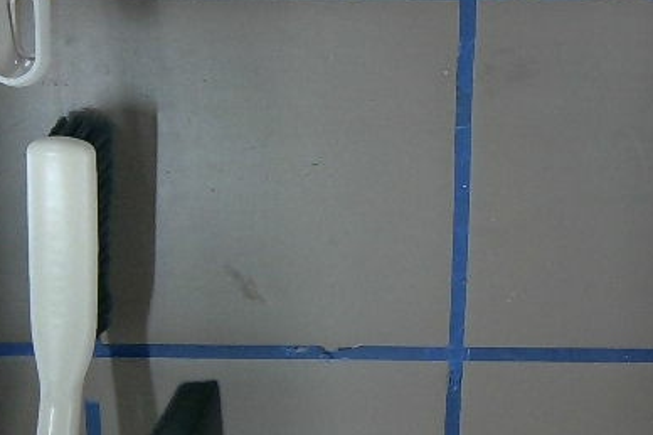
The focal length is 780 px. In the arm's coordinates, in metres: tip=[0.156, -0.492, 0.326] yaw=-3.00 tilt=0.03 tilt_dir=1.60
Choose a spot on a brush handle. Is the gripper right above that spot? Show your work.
Brush handle: at (61, 164)
Where the gripper would land: (417, 130)
Gap right in the image: about -0.200 m
Gap up in the image: about -0.004 m
Image right, in the arm's axes = (cos(yaw), sin(yaw)) = (cos(-3.00), sin(-3.00)) = (-0.990, -0.141)
Image up, in the arm's axes = (-sin(yaw), cos(yaw)) = (0.141, -0.990)
Move = gap right * image right + gap up * image up = -0.200 * (-0.990, -0.141) + (-0.004) * (0.141, -0.990) = (0.197, 0.032) m
Target = tip + move = (0.156, -0.492) + (0.197, 0.032) = (0.353, -0.460) m
Distance to move = sqrt(0.197^2 + 0.032^2) = 0.200 m
Lined up (within 0.02 m)? 0.200 >= 0.02, so no
